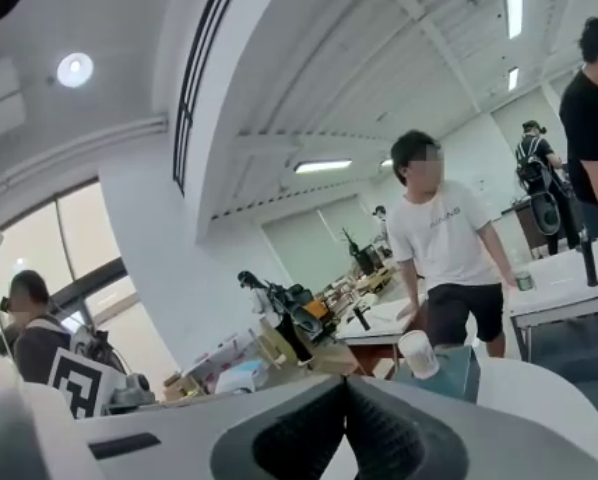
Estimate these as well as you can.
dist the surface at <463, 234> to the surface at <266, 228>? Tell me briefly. My estimate is 4.39 m.
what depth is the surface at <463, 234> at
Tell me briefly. Somewhere near 0.83 m.
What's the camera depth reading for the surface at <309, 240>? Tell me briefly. 5.38 m from the camera.
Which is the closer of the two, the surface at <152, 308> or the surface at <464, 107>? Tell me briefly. The surface at <152, 308> is closest.
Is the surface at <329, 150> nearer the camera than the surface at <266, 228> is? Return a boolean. True
